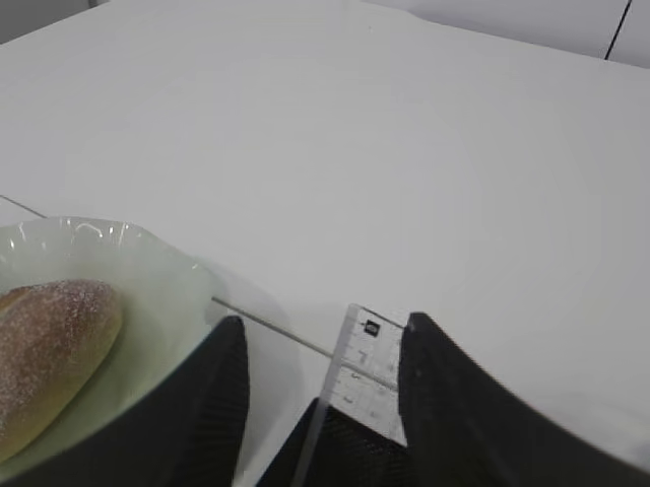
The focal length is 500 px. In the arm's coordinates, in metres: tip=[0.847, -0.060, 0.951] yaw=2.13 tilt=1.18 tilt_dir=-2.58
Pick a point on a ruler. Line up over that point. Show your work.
Ruler: pixel (366, 369)
Where the gripper would land: (316, 477)
Offset right in the picture ≈ 0.017 m
Offset up in the picture ≈ 0.016 m
Picture right, in the arm's axes = (cos(yaw), sin(yaw)) = (cos(2.13), sin(2.13)) = (-0.531, 0.848)
Picture up, in the arm's axes = (-sin(yaw), cos(yaw)) = (-0.848, -0.531)
Move = offset right * picture right + offset up * picture up = 0.017 * (-0.531, 0.848) + 0.016 * (-0.848, -0.531) = (-0.023, 0.006) m
New position = tip + move = (0.847, -0.060) + (-0.023, 0.006) = (0.824, -0.054) m
Distance to move = sqrt((-0.023)^2 + 0.006^2) = 0.024 m
Lined up already (within 0.02 m)? 0.024 >= 0.02, so no
